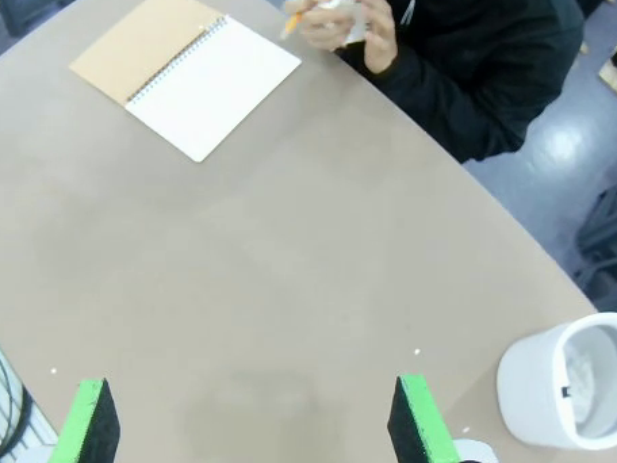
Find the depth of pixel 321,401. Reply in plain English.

The distance between the lens and pixel 321,401 is 51.7 cm.

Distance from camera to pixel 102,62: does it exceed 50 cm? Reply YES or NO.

YES

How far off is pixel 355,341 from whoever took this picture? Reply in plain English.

By my estimate, pixel 355,341 is 54.1 cm from the camera.

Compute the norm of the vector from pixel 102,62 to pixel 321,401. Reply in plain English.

The distance separating pixel 102,62 and pixel 321,401 is roughly 55.9 cm.

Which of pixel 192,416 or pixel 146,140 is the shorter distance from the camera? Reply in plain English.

Between pixel 146,140 and pixel 192,416, the nearer to the camera turns out to be pixel 192,416.

